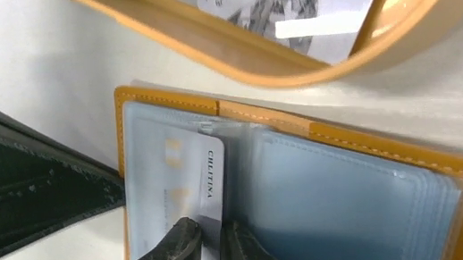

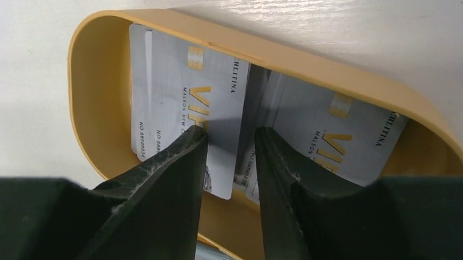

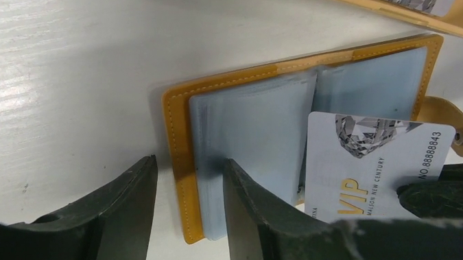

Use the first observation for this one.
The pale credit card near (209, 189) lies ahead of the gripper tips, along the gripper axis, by 9 mm.
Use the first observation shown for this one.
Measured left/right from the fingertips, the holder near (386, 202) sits 50 mm right.
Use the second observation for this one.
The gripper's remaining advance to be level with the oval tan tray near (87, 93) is 27 mm.
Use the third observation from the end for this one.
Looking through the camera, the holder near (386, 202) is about 107 mm away.
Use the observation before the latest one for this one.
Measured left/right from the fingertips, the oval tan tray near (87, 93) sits 83 mm left.
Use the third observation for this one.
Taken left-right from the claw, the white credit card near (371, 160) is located 86 mm right.
